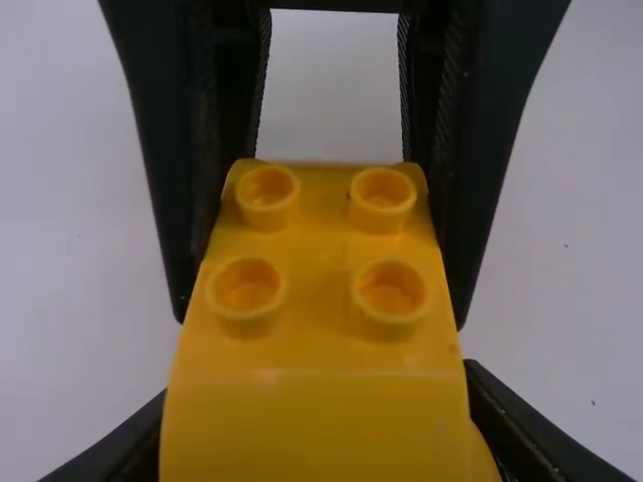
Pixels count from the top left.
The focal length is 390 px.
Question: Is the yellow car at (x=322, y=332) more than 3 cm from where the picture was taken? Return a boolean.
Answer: True

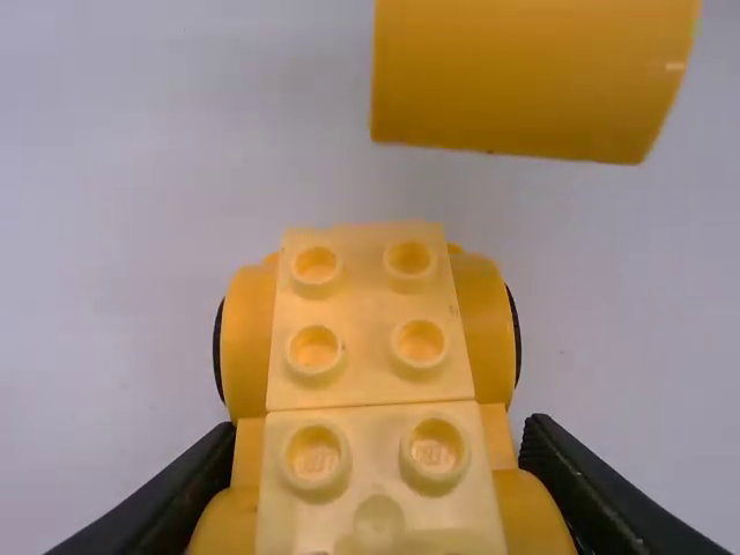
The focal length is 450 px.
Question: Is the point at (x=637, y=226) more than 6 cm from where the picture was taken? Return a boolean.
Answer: True

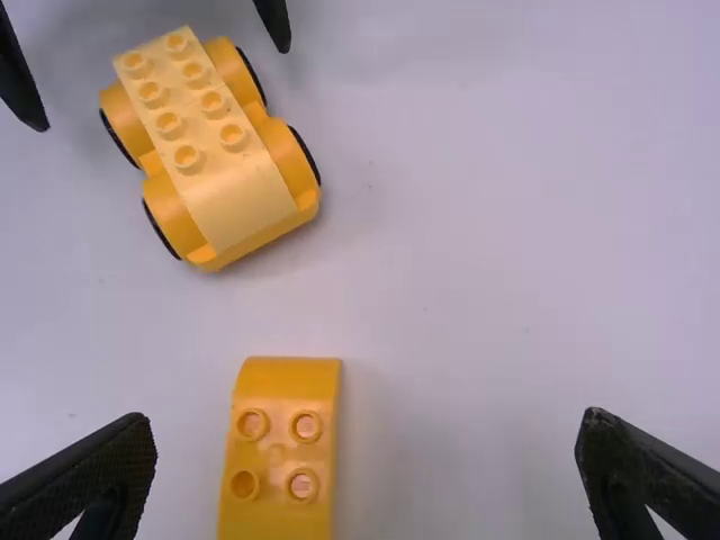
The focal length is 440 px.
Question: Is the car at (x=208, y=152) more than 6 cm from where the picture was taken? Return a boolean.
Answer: True

